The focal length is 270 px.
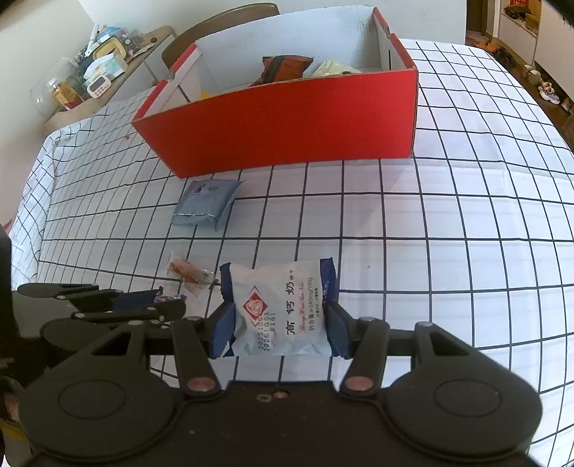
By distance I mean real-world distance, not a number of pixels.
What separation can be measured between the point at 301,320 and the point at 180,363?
0.268ft

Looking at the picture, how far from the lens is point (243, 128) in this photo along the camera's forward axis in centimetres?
23.2

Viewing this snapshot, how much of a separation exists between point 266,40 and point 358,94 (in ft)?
0.791

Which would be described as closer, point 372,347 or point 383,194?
point 372,347

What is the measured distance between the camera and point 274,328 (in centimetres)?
13.5

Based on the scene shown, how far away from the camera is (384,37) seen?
8.87 inches

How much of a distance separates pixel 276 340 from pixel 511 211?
0.814ft

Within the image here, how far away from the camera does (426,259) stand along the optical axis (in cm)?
19.9

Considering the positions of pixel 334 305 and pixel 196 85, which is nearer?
pixel 334 305

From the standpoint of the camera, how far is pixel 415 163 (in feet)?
0.788

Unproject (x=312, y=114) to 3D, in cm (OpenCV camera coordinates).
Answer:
(2.6, -11.0, 20.7)

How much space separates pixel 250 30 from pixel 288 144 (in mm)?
227

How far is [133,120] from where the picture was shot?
0.231 metres

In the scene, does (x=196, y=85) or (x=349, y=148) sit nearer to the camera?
(x=349, y=148)

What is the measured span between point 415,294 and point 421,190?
0.101m

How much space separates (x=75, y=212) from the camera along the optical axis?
387 mm

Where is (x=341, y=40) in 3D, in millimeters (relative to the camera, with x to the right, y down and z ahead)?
(86, -294, 295)

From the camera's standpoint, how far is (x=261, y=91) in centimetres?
18.7

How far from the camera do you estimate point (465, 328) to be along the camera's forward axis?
166 mm

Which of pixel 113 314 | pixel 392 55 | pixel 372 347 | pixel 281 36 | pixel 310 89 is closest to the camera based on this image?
pixel 372 347

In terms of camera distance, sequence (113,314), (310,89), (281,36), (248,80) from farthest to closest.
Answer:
1. (248,80)
2. (281,36)
3. (310,89)
4. (113,314)

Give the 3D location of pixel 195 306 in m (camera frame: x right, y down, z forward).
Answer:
(-0.081, 0.058, 0.238)

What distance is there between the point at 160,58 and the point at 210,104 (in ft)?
3.080
